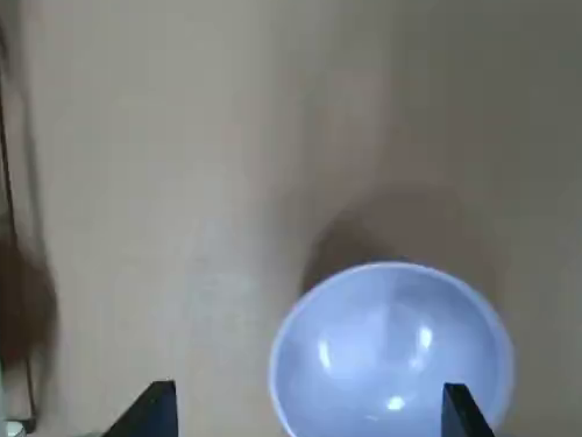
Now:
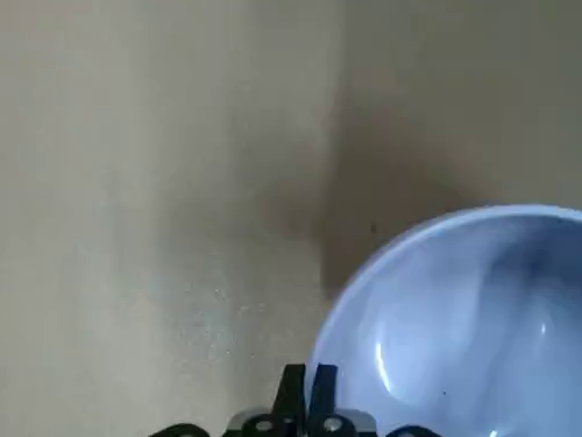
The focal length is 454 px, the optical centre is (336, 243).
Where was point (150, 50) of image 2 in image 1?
[183, 156]
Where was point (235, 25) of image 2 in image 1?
[236, 139]
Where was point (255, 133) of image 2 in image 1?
[249, 204]
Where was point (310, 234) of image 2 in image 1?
[286, 268]
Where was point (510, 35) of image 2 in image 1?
[407, 141]
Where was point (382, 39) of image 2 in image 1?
[327, 145]
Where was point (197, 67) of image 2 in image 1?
[212, 165]
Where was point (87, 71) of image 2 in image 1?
[144, 169]
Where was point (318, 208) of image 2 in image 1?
[291, 251]
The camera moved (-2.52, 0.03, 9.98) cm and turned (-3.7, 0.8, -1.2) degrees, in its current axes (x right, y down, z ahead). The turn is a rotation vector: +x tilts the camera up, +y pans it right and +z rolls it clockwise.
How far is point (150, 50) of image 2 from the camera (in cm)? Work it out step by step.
In image 1: (183, 156)
Lens distortion: small
With the camera's turn undone = (183, 156) rotated by (3.7, -0.8, 1.2) degrees = (176, 121)
Shift in y = 121 − 50 = 71 px
Pixels from centre = 121 − 243 = -122 px
Depth = (focal length × move down − pixels from centre × move ahead) / shift = (454 × 0.03 − (-122) × 9.98) / 71 = (13.62 − (-1217.56)) / 71 = 1231.18 / 71 = 17.3 cm
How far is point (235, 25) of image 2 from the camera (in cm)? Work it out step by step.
In image 1: (236, 139)
Lens distortion: small
With the camera's turn undone = (236, 139) rotated by (3.7, -0.8, 1.2) degrees = (230, 105)
Shift in y = 105 − 25 = 80 px
Pixels from centre = 105 − 243 = -138 px
Depth = (focal length × move down − pixels from centre × move ahead) / shift = (454 × 0.03 − (-138) × 9.98) / 80 = (13.62 − (-1377.24)) / 80 = 1390.86 / 80 = 17.4 cm
